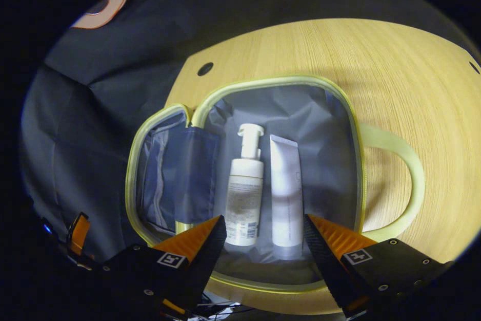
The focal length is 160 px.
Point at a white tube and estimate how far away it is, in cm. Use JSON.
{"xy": [285, 197], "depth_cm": 18.8}
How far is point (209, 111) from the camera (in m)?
0.245
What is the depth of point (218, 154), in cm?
25.4
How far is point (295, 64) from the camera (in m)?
0.280
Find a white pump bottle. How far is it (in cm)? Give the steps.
Pixel: (244, 190)
Opposite edges: (228, 183), (262, 186)
Apparent size = √((262 − 228)² + (186 − 183)²) = 34 px
Actual size ≈ 4.5 cm
Depth = focal length × actual size ÷ apparent size = 160 × 4.5 ÷ 34 = 21.2 cm
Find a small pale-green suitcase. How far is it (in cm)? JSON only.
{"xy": [355, 128], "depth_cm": 14.0}
